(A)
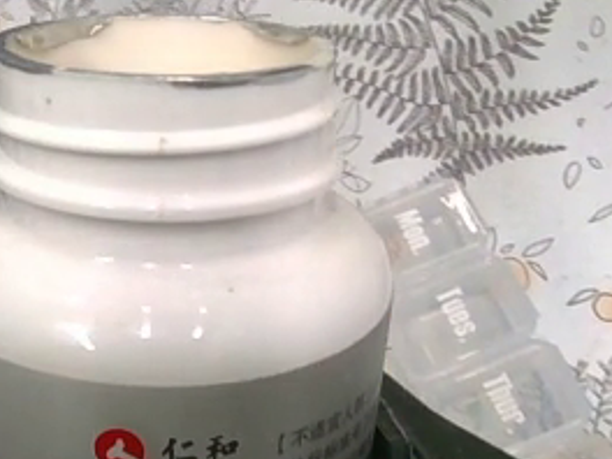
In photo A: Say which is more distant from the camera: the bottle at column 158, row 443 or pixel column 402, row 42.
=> pixel column 402, row 42
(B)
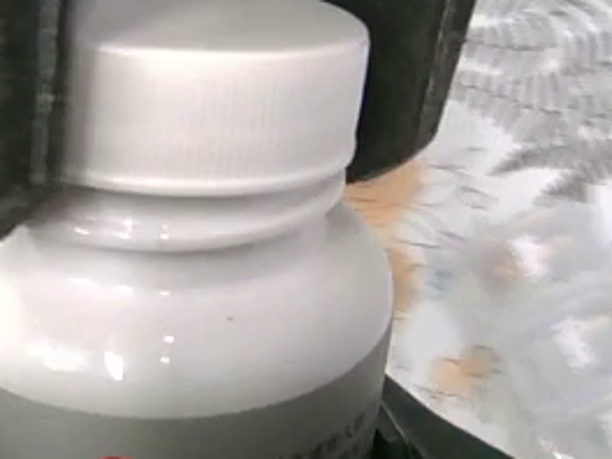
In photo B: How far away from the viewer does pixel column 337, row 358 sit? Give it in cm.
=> 8.6
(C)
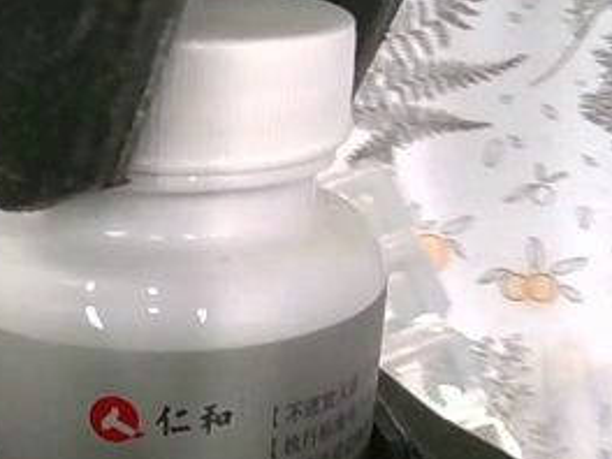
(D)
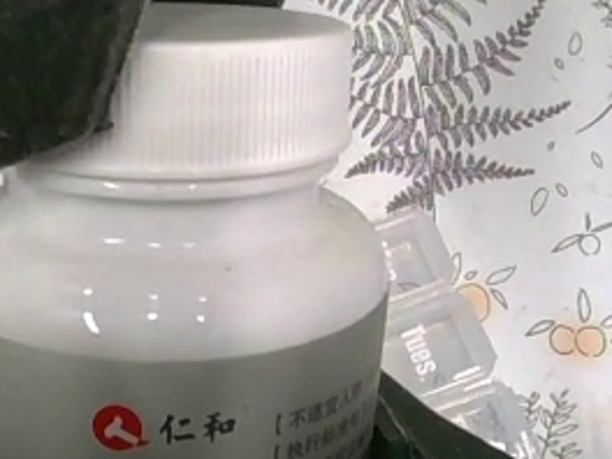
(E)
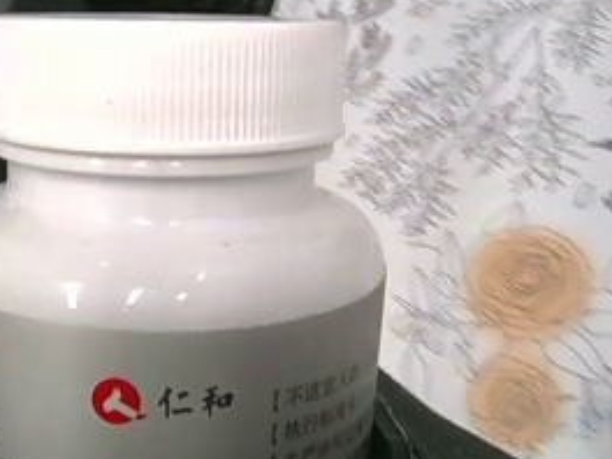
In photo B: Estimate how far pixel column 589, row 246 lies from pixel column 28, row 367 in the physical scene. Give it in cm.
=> 24.9
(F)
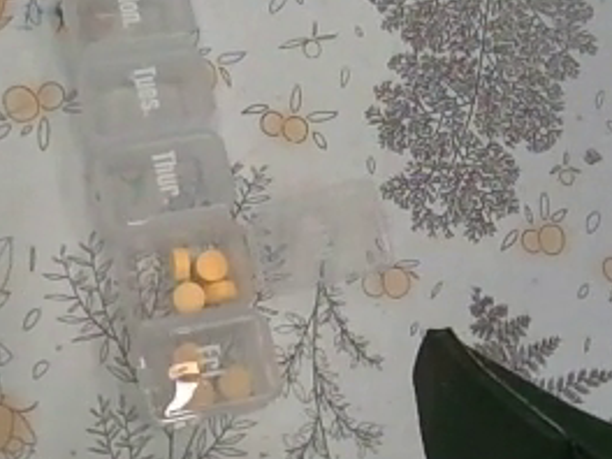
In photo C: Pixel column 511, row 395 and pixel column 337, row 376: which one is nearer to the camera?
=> pixel column 337, row 376
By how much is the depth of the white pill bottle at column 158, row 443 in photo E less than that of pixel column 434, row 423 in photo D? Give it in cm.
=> 2.8
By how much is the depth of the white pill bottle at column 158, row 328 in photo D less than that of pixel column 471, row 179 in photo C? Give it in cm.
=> 23.7
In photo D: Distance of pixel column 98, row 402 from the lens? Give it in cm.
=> 8.0
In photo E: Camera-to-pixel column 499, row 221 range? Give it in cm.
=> 32.1
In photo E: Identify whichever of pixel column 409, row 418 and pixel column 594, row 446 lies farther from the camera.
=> pixel column 594, row 446
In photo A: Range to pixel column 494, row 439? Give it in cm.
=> 25.0
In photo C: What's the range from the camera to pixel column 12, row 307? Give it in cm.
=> 8.0
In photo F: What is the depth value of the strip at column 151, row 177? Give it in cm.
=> 26.7
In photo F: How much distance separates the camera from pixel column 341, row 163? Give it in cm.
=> 31.2
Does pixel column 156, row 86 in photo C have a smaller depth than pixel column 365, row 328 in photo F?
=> Yep
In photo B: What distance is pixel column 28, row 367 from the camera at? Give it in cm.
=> 7.9
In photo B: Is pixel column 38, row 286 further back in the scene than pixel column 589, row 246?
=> Nope
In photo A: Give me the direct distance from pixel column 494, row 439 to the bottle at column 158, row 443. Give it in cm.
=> 18.4
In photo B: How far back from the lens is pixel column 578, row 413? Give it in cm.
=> 28.0
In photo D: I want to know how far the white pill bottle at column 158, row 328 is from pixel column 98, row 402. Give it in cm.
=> 0.9
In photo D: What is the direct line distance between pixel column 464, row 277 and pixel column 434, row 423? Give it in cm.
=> 19.8
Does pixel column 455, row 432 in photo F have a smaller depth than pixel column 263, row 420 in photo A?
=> Nope
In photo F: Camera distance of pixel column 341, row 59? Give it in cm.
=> 32.4
